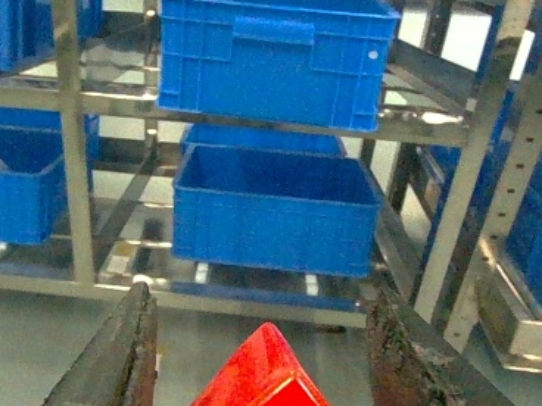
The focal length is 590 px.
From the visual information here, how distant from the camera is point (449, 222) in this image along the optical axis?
1052mm

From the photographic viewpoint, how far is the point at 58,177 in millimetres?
1269

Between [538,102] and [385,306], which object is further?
[538,102]

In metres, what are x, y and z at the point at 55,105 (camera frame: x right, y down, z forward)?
(-0.359, -0.162, 0.945)

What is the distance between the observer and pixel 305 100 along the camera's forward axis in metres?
0.834

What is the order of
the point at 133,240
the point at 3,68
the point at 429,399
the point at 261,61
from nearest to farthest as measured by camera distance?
the point at 429,399 → the point at 261,61 → the point at 3,68 → the point at 133,240

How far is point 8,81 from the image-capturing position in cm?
94.8

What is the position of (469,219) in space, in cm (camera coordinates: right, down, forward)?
(36.3, 3.0, 114.9)

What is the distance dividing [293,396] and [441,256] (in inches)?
41.34

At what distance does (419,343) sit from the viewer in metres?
0.083

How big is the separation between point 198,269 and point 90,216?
26.4 centimetres

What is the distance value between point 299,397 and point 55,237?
1358mm

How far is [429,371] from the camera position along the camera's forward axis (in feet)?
0.259

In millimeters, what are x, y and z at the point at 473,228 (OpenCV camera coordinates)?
(363, 46, 1126)

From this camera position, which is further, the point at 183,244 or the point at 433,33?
the point at 433,33

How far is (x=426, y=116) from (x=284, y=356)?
0.926 metres

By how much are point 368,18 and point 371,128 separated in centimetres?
15.3

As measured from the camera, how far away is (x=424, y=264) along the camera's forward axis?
3.665ft

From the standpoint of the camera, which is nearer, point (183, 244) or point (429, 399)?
point (429, 399)

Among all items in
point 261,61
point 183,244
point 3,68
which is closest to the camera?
point 261,61

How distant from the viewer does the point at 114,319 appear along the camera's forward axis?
0.082 m

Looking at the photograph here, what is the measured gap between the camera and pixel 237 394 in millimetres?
89

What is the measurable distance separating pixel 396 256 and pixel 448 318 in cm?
21.8
